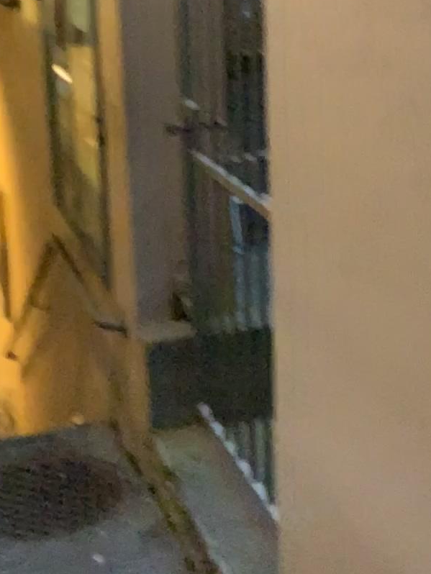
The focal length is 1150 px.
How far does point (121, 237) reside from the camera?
12.1ft

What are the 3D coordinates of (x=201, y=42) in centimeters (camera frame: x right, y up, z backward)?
(-4, 73, -341)

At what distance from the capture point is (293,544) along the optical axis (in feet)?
7.89

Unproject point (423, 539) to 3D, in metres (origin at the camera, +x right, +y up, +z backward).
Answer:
(0.31, -0.38, -1.82)

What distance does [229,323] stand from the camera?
3370 millimetres

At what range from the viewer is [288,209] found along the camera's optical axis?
87.7 inches

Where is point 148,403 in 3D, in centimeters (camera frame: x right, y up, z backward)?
(-22, -37, -375)

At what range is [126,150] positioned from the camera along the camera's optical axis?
11.8 ft

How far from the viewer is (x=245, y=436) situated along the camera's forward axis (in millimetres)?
3608

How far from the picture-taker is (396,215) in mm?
1750

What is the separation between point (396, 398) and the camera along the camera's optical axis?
1.85 meters

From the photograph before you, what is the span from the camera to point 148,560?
3317 mm
